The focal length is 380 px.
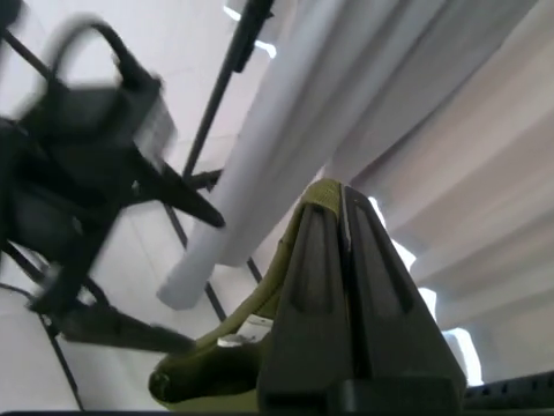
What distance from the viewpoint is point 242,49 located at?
79.5 cm

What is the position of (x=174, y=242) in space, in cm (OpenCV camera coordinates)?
(-27.3, 9.1, 102.1)

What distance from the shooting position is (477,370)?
1161 millimetres

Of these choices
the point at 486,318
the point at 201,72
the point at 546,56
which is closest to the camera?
the point at 546,56

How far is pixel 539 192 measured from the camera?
2.972 feet

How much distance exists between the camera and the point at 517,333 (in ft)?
3.414

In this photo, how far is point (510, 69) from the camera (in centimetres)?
91.2

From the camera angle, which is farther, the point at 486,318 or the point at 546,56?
the point at 486,318

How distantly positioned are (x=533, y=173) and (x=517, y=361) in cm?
56.8

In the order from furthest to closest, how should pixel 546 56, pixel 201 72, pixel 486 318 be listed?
1. pixel 201 72
2. pixel 486 318
3. pixel 546 56

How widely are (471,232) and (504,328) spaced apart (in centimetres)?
31.1

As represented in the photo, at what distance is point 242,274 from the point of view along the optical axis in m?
1.051

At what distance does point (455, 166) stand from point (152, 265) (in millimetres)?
894

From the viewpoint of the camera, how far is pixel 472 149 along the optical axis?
3.364 ft

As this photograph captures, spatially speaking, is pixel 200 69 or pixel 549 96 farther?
pixel 200 69

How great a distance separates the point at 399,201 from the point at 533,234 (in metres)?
0.426

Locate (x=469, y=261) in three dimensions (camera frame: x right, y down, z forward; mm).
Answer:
(578, 162, 1080)

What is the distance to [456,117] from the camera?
1.049 meters

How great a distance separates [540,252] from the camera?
932mm

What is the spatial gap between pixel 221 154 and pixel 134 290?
0.506m

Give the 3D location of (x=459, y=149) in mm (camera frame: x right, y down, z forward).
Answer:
(538, -172, 1058)

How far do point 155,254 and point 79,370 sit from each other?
303 mm

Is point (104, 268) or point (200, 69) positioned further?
point (200, 69)
